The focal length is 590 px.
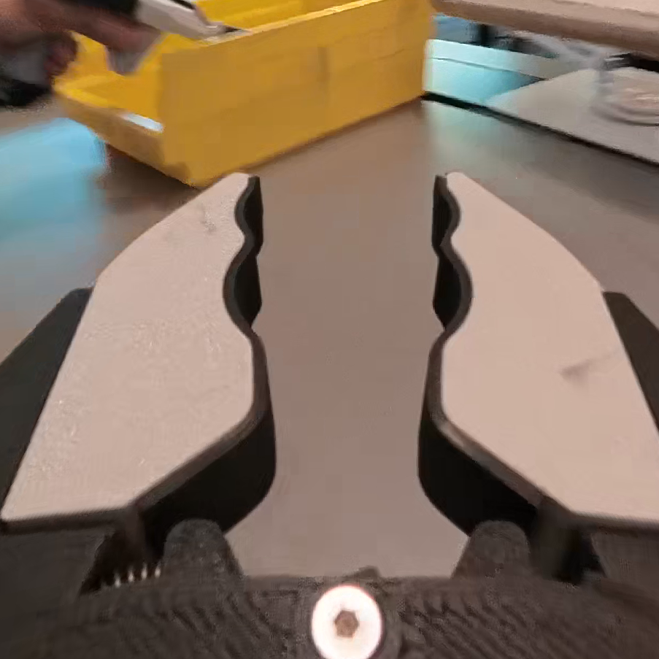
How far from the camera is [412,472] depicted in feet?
0.72

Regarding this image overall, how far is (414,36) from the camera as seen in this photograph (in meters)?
0.49

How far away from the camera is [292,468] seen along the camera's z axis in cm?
22.8

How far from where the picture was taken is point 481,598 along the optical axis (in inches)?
2.26

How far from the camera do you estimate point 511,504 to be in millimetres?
71

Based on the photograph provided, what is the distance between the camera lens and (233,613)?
2.24 inches

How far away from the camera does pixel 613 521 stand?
66 millimetres

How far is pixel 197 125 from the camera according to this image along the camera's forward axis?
39.9 centimetres

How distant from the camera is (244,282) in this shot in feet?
0.34
